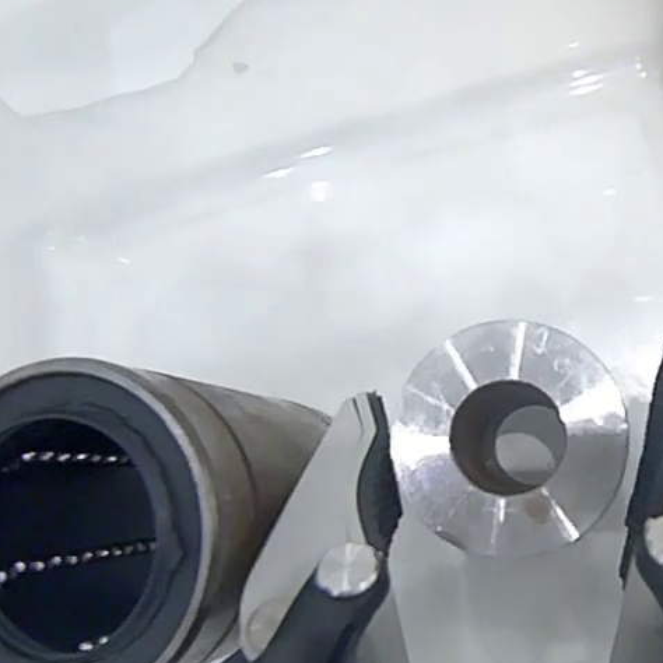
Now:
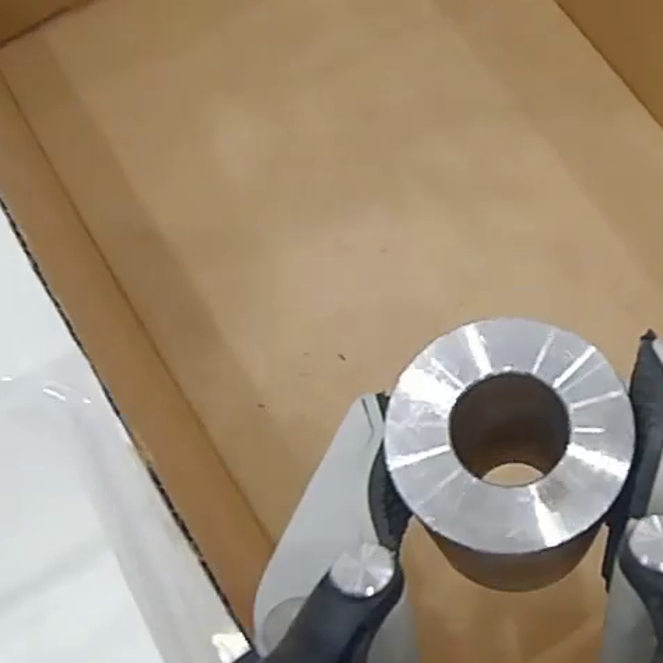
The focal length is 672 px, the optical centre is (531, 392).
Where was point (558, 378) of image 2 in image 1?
moved
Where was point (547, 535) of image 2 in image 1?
moved
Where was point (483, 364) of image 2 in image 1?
moved
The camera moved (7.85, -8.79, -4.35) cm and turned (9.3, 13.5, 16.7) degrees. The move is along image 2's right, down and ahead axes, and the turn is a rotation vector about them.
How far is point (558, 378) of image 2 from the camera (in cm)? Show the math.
Match in image 1: it moved, so can't triangulate
Estimated depth ≈ 10.8 cm
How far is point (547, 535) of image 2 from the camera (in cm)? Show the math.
Match in image 1: it moved, so can't triangulate
Estimated depth ≈ 9.9 cm
